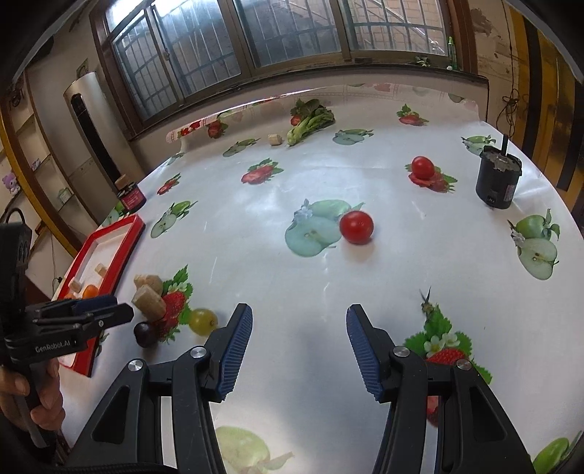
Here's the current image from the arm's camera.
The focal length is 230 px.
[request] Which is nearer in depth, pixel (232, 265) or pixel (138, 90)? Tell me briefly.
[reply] Of pixel (232, 265) and pixel (138, 90), the lower depth value goes to pixel (232, 265).
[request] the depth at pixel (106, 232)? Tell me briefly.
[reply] From where the picture was taken, pixel (106, 232) is about 0.359 m away.
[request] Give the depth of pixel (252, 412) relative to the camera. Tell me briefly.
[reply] Relative to the camera, pixel (252, 412) sits at a depth of 0.132 m.
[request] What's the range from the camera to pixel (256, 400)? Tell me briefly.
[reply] In camera coordinates, pixel (256, 400) has a depth of 0.138 m.
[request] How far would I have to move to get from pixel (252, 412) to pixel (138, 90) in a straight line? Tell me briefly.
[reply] distance from pixel (252, 412) to pixel (138, 90) is roughly 2.550 m
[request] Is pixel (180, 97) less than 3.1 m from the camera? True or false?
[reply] True
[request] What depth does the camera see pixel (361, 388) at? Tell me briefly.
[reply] The estimated depth of pixel (361, 388) from the camera is 0.130 m.
